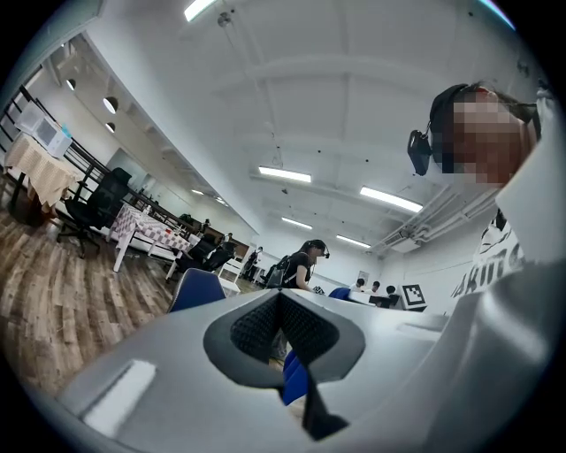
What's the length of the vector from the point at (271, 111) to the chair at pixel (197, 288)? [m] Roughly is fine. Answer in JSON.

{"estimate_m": 3.3}

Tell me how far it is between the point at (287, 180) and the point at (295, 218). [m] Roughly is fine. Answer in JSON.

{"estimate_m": 2.2}

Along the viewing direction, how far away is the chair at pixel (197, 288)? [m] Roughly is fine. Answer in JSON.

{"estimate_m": 0.8}

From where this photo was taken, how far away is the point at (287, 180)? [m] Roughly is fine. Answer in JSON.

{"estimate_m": 4.0}

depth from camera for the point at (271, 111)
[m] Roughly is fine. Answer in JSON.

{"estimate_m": 2.4}

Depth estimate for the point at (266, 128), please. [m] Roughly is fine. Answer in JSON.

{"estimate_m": 2.8}

